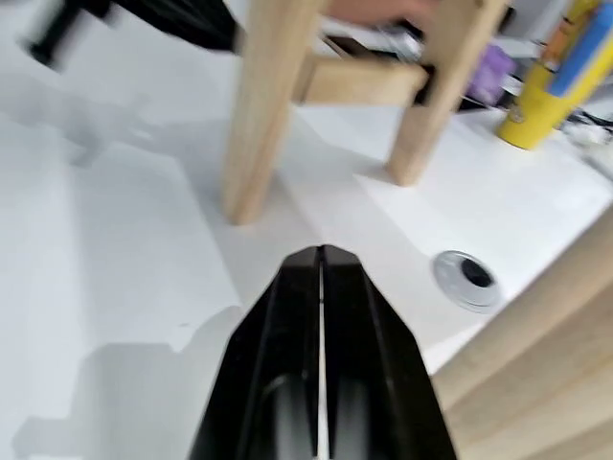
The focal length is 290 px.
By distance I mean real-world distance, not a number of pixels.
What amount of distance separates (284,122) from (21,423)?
19.0 cm

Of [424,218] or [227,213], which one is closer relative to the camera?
[227,213]

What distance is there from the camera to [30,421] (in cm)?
12.1

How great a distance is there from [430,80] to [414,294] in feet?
0.548

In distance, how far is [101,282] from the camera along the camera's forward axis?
168 mm

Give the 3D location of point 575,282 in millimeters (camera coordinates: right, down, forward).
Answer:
(70, 10, 77)

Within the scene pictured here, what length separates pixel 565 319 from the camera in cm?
8.1

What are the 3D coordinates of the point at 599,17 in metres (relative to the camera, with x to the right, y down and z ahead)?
(0.326, -0.256, 0.310)

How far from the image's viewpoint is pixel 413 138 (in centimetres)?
27.4

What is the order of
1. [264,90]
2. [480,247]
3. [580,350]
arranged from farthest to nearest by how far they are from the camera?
1. [480,247]
2. [264,90]
3. [580,350]

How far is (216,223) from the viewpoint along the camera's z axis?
0.219 meters

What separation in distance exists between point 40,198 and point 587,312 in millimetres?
297

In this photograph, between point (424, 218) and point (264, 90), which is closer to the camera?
point (264, 90)

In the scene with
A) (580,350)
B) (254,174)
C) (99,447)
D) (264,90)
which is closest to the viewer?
(580,350)

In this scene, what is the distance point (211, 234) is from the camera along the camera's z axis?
21.1 cm

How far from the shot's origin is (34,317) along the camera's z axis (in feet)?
0.483

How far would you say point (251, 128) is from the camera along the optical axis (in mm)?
175

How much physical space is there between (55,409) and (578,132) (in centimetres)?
78.9

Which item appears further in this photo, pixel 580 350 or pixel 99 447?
pixel 99 447

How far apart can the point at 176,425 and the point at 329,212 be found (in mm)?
186

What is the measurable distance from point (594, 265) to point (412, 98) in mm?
199

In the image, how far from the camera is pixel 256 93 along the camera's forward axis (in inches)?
6.39

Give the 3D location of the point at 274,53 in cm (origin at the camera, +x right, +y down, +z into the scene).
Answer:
(-1.8, -9.4, 14.3)
